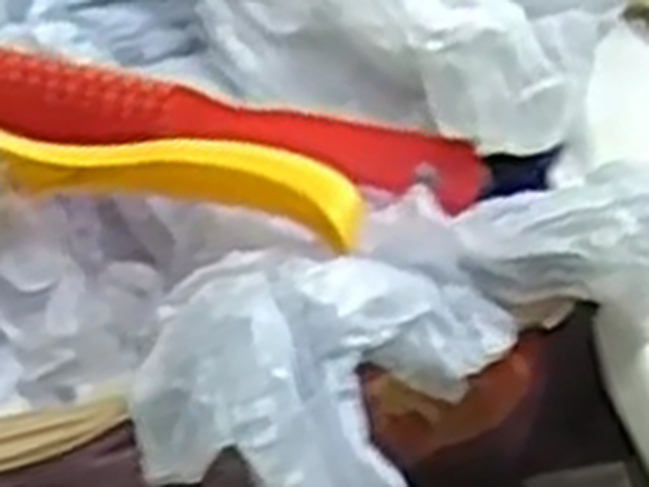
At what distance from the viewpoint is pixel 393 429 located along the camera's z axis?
68.4cm

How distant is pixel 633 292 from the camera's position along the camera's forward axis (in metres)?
0.618

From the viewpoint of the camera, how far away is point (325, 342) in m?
0.574

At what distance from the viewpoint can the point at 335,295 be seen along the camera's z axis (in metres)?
0.576

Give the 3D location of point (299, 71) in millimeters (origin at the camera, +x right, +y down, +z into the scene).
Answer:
(-10, -65, 679)

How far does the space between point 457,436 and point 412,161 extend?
0.117m

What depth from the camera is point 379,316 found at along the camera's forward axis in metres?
0.578

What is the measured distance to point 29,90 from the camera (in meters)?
0.636

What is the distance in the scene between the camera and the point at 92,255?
0.670 meters

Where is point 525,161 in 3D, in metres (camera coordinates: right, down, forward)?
(0.071, -0.029, 0.649)

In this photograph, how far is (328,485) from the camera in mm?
554

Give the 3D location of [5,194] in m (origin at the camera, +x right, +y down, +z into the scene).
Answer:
(-0.113, -0.018, 0.627)

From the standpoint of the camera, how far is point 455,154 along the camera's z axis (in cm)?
63.7
